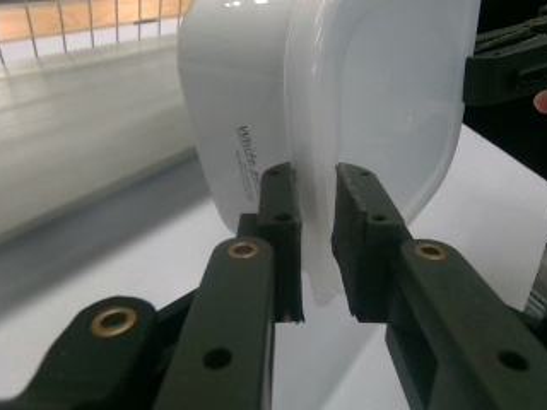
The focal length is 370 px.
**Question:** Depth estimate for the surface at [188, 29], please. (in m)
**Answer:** 0.140m.

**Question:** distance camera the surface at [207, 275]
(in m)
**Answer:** 0.067m.

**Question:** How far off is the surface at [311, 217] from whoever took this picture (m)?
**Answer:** 0.126m.

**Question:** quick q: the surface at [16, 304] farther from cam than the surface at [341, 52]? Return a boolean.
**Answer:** True

